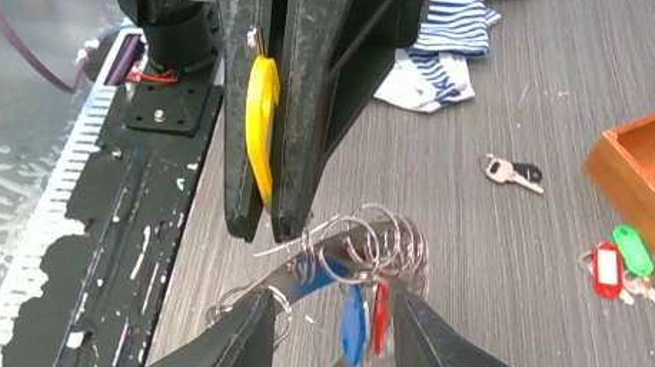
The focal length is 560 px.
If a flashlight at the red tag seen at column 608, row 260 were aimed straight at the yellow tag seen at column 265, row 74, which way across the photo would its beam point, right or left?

Left.

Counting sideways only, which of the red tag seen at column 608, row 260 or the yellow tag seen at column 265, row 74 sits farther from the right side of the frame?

The yellow tag.

